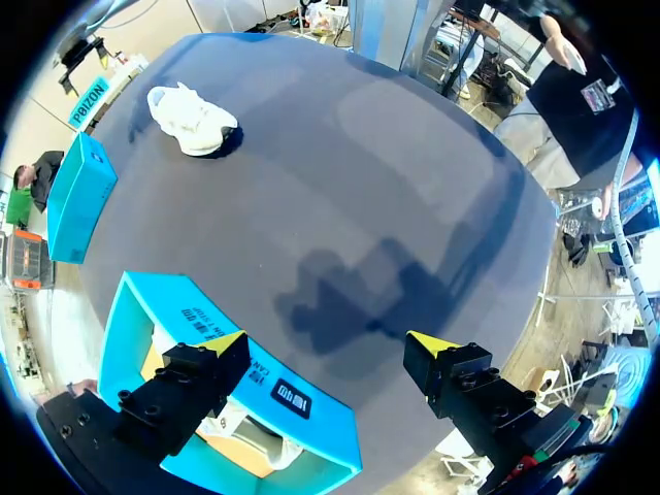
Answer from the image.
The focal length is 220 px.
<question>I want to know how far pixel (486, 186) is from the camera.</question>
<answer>About 33.4 centimeters.</answer>
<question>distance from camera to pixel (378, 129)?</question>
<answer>About 35.1 centimeters.</answer>
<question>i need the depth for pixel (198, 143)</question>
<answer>About 30.5 centimeters.</answer>
